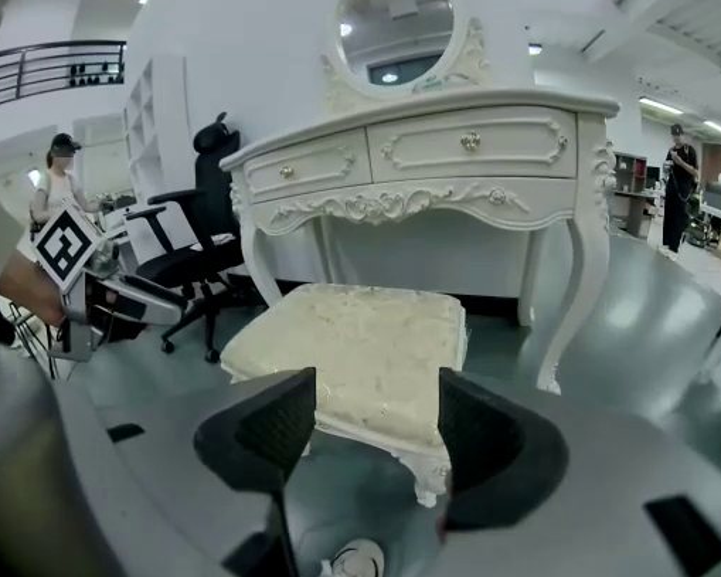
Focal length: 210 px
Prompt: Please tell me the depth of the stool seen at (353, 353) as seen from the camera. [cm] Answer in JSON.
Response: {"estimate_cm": 26.9}

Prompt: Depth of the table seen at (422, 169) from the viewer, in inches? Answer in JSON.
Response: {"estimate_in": 14.1}

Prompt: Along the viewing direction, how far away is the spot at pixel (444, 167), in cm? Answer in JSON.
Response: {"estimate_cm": 33.6}

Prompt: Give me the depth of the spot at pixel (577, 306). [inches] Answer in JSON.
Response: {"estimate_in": 12.9}

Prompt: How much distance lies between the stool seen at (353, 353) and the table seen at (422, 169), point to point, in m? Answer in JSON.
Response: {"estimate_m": 0.343}

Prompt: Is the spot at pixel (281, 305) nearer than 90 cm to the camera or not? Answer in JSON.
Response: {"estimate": true}

